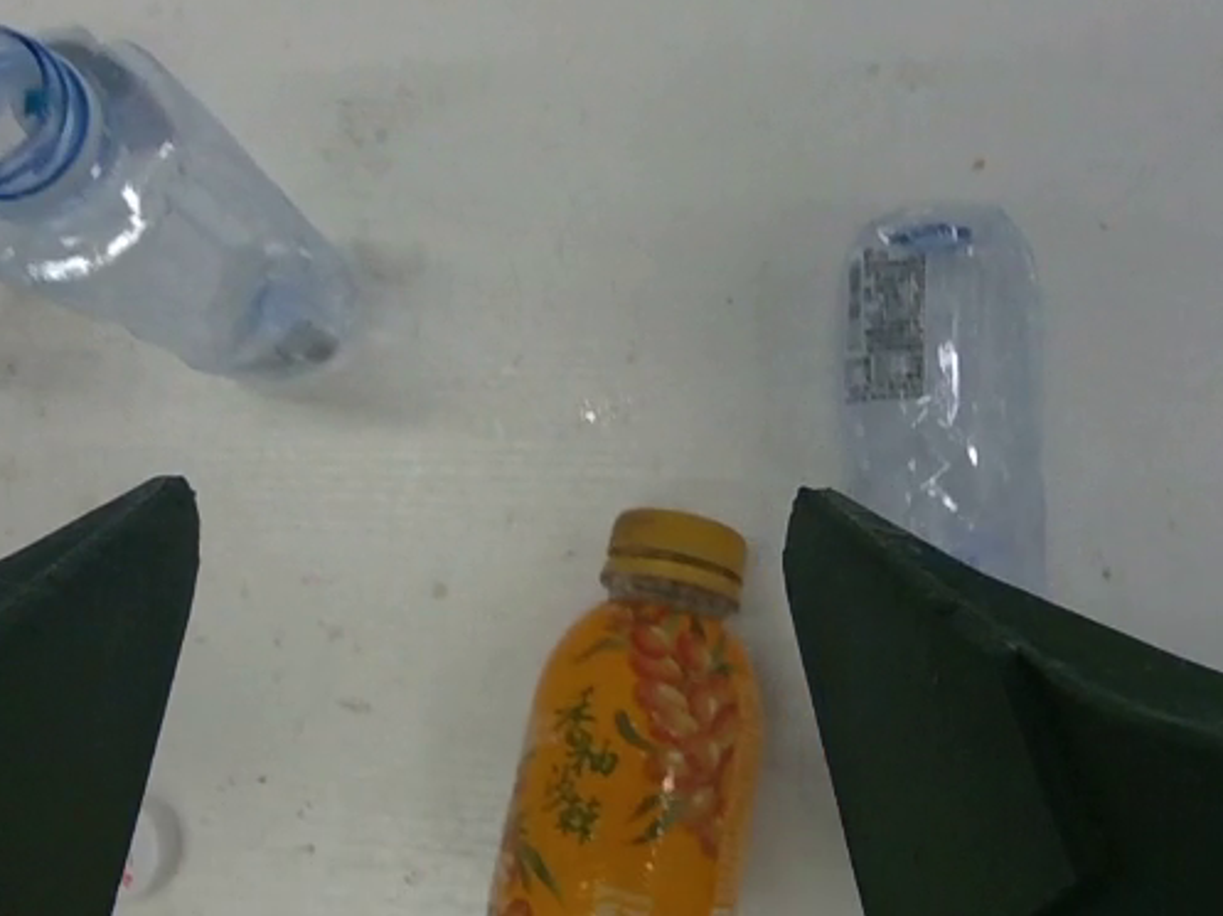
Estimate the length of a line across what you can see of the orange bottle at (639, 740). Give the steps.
Real size ≈ 5.9 cm
Edge pixels: (531, 725), (757, 758)
Apparent size = √((757 − 531)² + (758 − 725)²) = 228 px
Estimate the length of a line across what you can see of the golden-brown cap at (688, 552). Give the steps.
Real size ≈ 3.8 cm
Edge pixels: (610, 536), (743, 564)
Apparent size = √((743 − 610)² + (564 − 536)²) = 136 px
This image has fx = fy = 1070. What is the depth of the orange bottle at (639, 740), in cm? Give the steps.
Distance from the camera = focal length × real size ÷ apparent size = 1070 × 5.9 ÷ 228 = 27.7 cm
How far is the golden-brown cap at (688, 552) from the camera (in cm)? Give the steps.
Distance from the camera = focal length × real size ÷ apparent size = 1070 × 3.8 ÷ 136 = 29.9 cm
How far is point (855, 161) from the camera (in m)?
0.348
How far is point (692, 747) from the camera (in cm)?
26.6
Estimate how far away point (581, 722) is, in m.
0.272
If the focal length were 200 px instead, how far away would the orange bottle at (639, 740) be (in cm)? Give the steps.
Distance from the camera = focal length × real size ÷ apparent size = 200 × 5.9 ÷ 228 = 5.2 cm
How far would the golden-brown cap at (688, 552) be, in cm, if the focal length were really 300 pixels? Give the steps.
Distance from the camera = focal length × real size ÷ apparent size = 300 × 3.8 ÷ 136 = 8.4 cm
